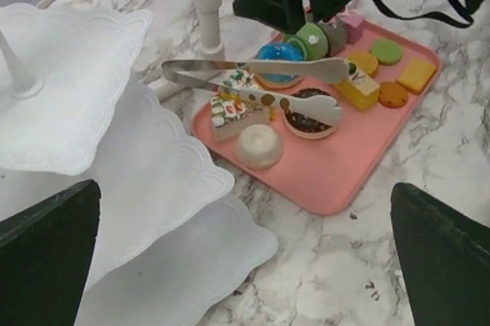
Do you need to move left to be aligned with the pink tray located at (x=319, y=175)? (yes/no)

No.

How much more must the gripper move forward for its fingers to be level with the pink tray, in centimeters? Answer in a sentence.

The forward distance from the fingertips along the approach axis to the pink tray is 24.9 cm.

